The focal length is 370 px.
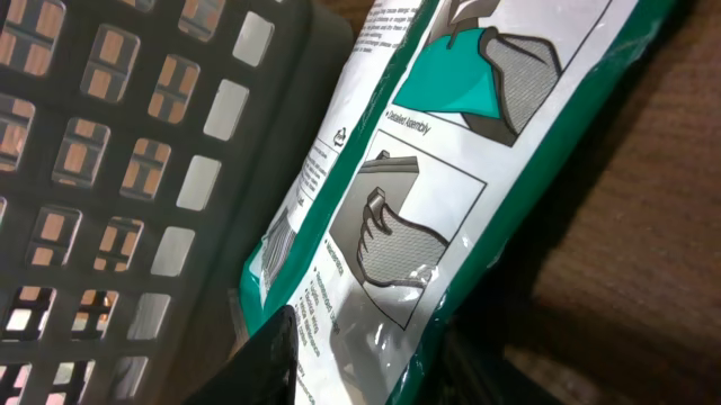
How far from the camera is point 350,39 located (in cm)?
19.9

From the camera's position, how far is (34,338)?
15.6cm

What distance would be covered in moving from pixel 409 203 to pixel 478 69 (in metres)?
0.036

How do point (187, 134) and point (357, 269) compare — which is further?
point (187, 134)

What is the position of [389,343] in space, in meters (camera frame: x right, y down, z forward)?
(0.007, 0.033, 0.084)

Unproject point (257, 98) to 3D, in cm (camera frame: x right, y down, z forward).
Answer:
(-4.7, -4.9, 17.3)

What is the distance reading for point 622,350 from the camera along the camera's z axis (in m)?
0.068

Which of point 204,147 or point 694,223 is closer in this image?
point 694,223

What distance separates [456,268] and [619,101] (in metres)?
0.053

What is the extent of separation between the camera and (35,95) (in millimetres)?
128

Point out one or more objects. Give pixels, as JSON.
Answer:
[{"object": "grey mesh basket", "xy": [113, 146]}]

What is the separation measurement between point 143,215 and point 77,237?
0.026 meters

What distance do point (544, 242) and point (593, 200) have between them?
14mm

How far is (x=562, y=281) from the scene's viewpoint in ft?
0.263

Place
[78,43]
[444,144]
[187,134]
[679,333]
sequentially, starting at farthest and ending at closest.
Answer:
1. [187,134]
2. [78,43]
3. [444,144]
4. [679,333]

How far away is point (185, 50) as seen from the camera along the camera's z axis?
0.487 feet

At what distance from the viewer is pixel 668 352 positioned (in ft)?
0.207

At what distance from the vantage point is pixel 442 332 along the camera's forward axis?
76 millimetres
